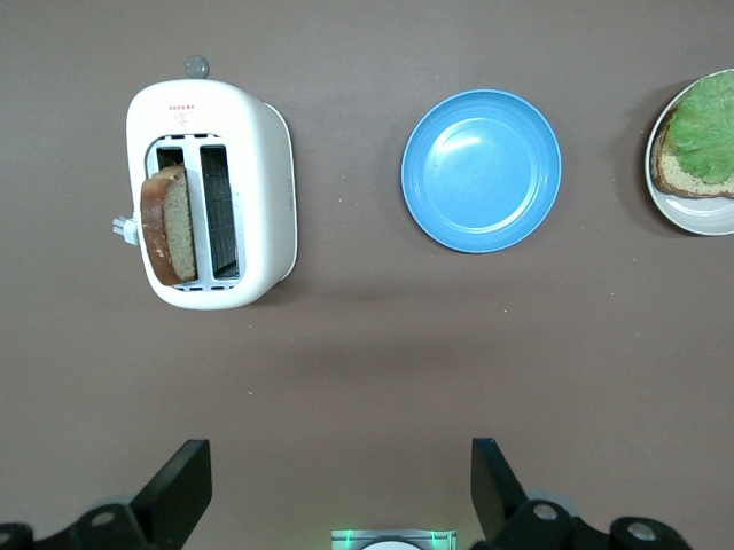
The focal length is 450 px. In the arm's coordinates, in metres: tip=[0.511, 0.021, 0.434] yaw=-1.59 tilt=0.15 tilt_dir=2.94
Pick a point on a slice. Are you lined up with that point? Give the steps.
Slice: at (164, 194)
Spot straight below the gripper: (371, 248)
Error right in the image ≈ -0.172 m
Error up in the image ≈ 0.084 m
Image right, in the arm's axes = (cos(yaw), sin(yaw)) = (cos(-1.59), sin(-1.59)) = (-0.019, -1.000)
Image up, in the arm's axes = (-sin(yaw), cos(yaw)) = (1.000, -0.019)
Move = error right × image right + error up × image up = -0.172 × (-0.019, -1.000) + 0.084 × (1.000, -0.019) = (0.087, 0.170) m
Goal = tip + move = (0.511, 0.021) + (0.087, 0.170) = (0.598, 0.191) m
Length of the move = √(0.087² + 0.170²) = 0.191 m
Lined up (within 0.02 m)? 0.191 ≥ 0.02, so no
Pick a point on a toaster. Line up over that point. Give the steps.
Toaster: at (202, 125)
Spot straight below the gripper: (371, 248)
Error right in the image ≈ -0.151 m
Error up in the image ≈ 0.143 m
Image right, in the arm's axes = (cos(yaw), sin(yaw)) = (cos(-1.59), sin(-1.59)) = (-0.019, -1.000)
Image up, in the arm's axes = (-sin(yaw), cos(yaw)) = (1.000, -0.019)
Move = error right × image right + error up × image up = -0.151 × (-0.019, -1.000) + 0.143 × (1.000, -0.019) = (0.146, 0.148) m
Goal = tip + move = (0.511, 0.021) + (0.146, 0.148) = (0.657, 0.169) m
Length of the move = √(0.146² + 0.148²) = 0.208 m
Lined up to begin with (within 0.02 m)? 0.208 ≥ 0.02, so no
